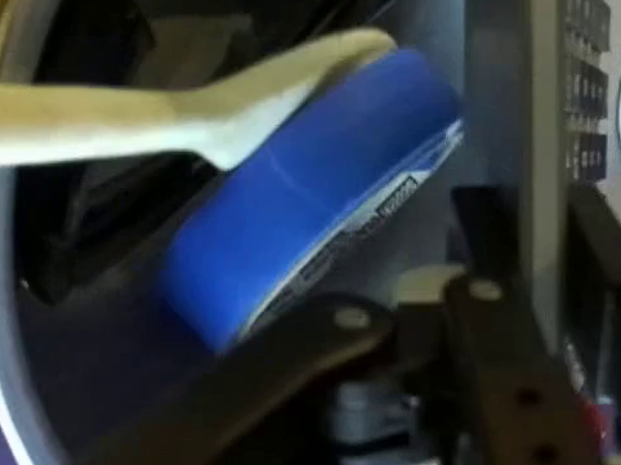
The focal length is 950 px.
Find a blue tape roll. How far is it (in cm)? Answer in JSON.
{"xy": [321, 188], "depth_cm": 20.7}
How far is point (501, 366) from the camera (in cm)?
10.2
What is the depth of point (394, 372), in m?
0.119
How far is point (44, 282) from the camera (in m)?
0.217
